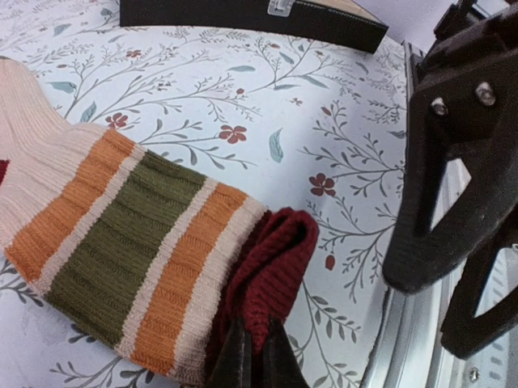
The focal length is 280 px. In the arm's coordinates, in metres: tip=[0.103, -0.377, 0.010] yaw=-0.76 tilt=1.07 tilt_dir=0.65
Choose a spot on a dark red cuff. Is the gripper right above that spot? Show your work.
Dark red cuff: at (272, 258)
Going straight down, the gripper lands at: (248, 332)
Offset right in the image ~ 0.002 m
Offset up in the image ~ 0.025 m
Image right, in the arm's axes = (cos(yaw), sin(yaw)) = (cos(-0.76), sin(-0.76)) = (0.725, -0.689)
Image up, in the arm's axes = (-sin(yaw), cos(yaw)) = (0.689, 0.725)
Move = offset right * image right + offset up * image up = 0.002 * (0.725, -0.689) + 0.025 * (0.689, 0.725) = (0.019, 0.017) m
New position = tip + move = (0.103, -0.377) + (0.019, 0.017) = (0.122, -0.360) m
Length of the move = sqrt(0.019**2 + 0.017**2) = 0.025 m
Lined up (within 0.02 m)? 0.025 >= 0.02, so no
